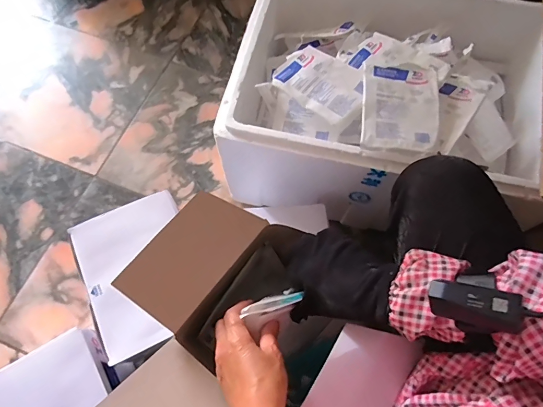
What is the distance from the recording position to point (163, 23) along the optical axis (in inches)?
42.76

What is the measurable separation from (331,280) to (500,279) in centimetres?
16.6

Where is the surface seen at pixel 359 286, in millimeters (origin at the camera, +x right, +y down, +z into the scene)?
(97, 91, 414)

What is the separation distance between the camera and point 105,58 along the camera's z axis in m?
1.047

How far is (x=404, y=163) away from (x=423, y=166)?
0.133 meters

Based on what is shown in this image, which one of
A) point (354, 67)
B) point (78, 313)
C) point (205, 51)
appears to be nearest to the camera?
point (354, 67)

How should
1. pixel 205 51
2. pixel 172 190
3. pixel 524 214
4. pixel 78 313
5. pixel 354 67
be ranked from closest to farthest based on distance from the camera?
1. pixel 524 214
2. pixel 354 67
3. pixel 78 313
4. pixel 172 190
5. pixel 205 51

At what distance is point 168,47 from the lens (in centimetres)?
106.1

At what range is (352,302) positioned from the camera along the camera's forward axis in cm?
41.1

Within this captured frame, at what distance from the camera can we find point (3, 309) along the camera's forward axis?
2.639 ft

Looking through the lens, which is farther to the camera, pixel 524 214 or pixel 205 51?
pixel 205 51

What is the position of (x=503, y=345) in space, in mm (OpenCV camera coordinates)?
(202, 124, 327)

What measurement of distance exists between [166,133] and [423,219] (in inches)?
28.24

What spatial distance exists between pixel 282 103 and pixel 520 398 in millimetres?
537

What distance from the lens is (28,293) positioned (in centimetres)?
82.1

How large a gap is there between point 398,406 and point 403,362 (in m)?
0.057

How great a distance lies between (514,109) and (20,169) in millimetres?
1120

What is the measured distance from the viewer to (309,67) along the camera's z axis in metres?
0.669

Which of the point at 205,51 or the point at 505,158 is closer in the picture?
the point at 505,158

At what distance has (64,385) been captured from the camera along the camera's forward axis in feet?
1.921

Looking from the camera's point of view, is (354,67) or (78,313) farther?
(78,313)

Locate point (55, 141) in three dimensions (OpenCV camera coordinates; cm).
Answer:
(-54.5, -15.7, 95.1)

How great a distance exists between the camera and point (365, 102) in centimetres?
62.1
